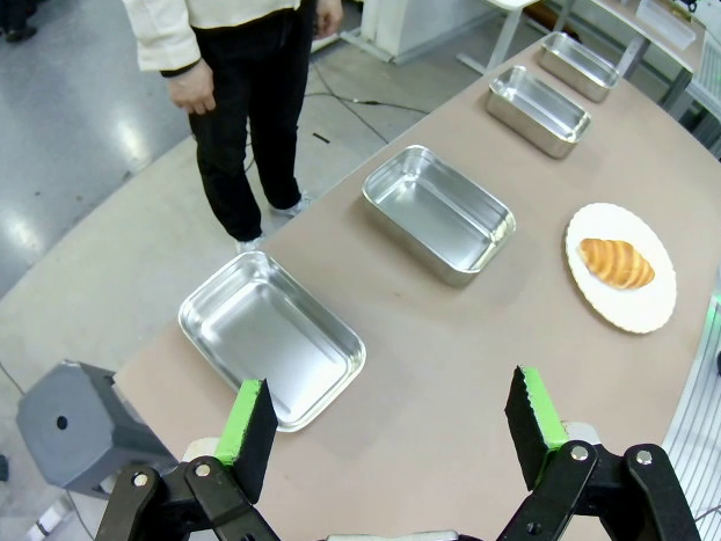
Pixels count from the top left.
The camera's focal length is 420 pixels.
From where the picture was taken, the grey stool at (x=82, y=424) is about 71 cm away.
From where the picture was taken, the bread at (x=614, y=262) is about 53 cm away.
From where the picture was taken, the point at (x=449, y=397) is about 46 cm away.
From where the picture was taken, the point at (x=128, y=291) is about 132 cm away.
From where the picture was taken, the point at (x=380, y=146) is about 184 cm away.
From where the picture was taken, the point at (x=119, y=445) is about 72 cm away.
